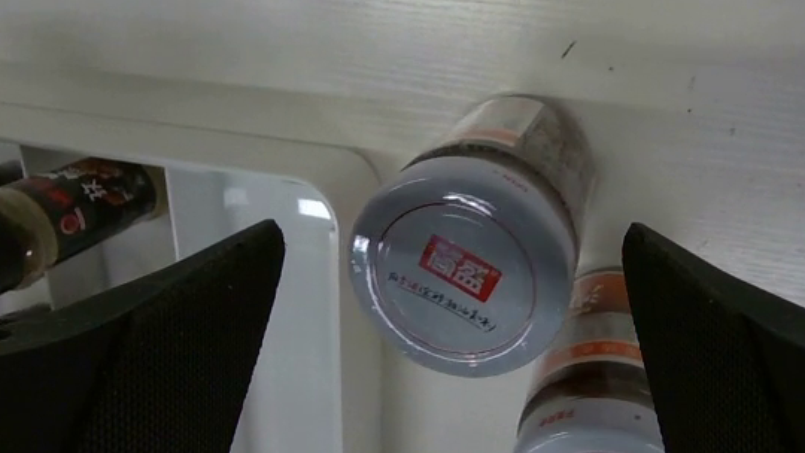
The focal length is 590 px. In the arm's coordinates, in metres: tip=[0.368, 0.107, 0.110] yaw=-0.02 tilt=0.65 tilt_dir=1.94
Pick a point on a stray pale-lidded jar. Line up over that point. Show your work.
Stray pale-lidded jar: at (462, 264)
Going straight down, the gripper lands at: (450, 234)
Gap right in the picture ≈ 0.003 m
Gap up in the picture ≈ -0.008 m
Picture right, in the arm's axes = (cos(yaw), sin(yaw)) = (cos(-0.02), sin(-0.02)) = (1.000, -0.020)
Picture up, in the arm's axes = (-sin(yaw), cos(yaw)) = (0.020, 1.000)
Move = gap right × picture right + gap up × picture up = 0.003 × (1.000, -0.020) + (-0.008) × (0.020, 1.000) = (0.003, -0.008) m
Target = tip + move = (0.368, 0.107) + (0.003, -0.008) = (0.371, 0.099) m
Distance to move = √(0.003² + (-0.008)²) = 0.009 m
Already lined up (within 0.02 m)? 0.009 < 0.02, so yes
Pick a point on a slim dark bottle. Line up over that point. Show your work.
Slim dark bottle: at (48, 216)
Going straight down, the gripper lands at: (450, 234)
Gap right in the picture ≈ -0.169 m
Gap up in the picture ≈ -0.022 m (measured in the arm's xy plane; from this camera angle, the point appears above the landing spot)
Picture right, in the arm's axes = (cos(yaw), sin(yaw)) = (cos(-0.02), sin(-0.02)) = (1.000, -0.020)
Picture up, in the arm's axes = (-sin(yaw), cos(yaw)) = (0.020, 1.000)
Move = gap right × picture right + gap up × picture up = -0.169 × (1.000, -0.020) + (-0.022) × (0.020, 1.000) = (-0.169, -0.019) m
Target = tip + move = (0.368, 0.107) + (-0.169, -0.019) = (0.199, 0.088) m
Distance to move = √((-0.169)² + (-0.019)²) = 0.170 m
Already lined up (within 0.02 m)? 0.170 ≥ 0.02, so no
